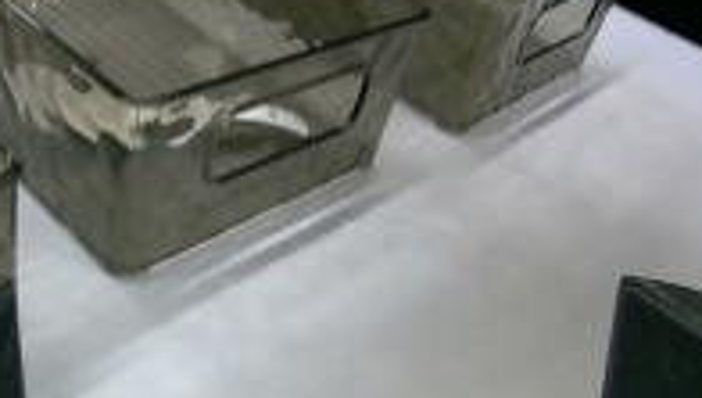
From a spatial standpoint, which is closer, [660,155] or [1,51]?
[1,51]

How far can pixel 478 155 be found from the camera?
40.3cm

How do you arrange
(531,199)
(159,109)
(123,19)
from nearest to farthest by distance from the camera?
(159,109) < (531,199) < (123,19)

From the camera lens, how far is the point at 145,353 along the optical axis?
25.2 cm

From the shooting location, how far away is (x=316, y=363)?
0.269 meters

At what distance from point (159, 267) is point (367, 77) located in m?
0.112

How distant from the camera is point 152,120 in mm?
238

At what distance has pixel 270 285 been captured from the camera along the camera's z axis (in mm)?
293

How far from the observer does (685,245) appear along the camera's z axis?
38.8 cm

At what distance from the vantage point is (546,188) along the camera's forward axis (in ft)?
1.297

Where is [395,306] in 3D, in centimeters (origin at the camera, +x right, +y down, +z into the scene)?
(1.7, 4.2, 30.2)

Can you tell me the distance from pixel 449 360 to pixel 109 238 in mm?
131

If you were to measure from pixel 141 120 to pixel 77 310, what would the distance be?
0.239 ft

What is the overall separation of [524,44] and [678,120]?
0.136m

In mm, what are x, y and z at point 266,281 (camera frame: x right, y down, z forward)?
(-32, 31, 294)

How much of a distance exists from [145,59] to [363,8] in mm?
117

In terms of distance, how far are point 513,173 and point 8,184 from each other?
0.265m

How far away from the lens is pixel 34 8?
40.1cm

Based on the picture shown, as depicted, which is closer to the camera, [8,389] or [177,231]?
[8,389]

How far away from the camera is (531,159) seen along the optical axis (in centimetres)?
41.4

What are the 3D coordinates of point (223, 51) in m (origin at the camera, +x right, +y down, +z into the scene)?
(-0.068, -0.077, 0.415)

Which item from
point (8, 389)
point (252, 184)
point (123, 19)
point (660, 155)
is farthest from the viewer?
point (660, 155)

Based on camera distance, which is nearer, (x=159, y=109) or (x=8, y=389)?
(x=8, y=389)
